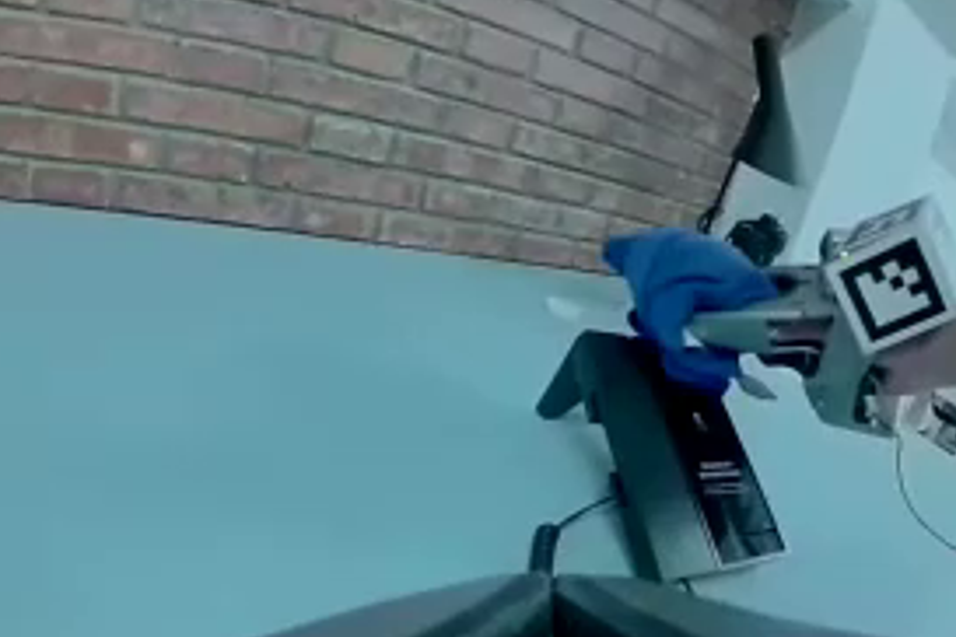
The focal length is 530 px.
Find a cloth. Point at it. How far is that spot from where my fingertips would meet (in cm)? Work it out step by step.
Where the fingertips would meet: at (591, 552), depth ≈ 11.0 cm
Cloth: at (677, 288), depth ≈ 36.8 cm
Forward = object depth − fingertip depth = 36.8 − 11.0 = 25.8 cm
Right of the fingertips ≈ 7.8 cm
Down from the fingertips ≈ -6.8 cm
Distance = √(forward² + right² + down²) = √(25.8² + 7.8² + (-6.8)²) = 27.8 cm
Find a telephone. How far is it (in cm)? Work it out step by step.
Pixel: (691, 463)
Edge pixels: (585, 332), (728, 569)
Size in the image = √((728 − 585)² + (569 − 332)²) = 277 px
True size ≈ 20.0 cm
Depth = focal length × true size / size in the image = 530 × 20.0 / 277 = 38.3 cm
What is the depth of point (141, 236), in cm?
53.1
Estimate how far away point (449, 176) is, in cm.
77.7
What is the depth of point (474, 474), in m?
0.364
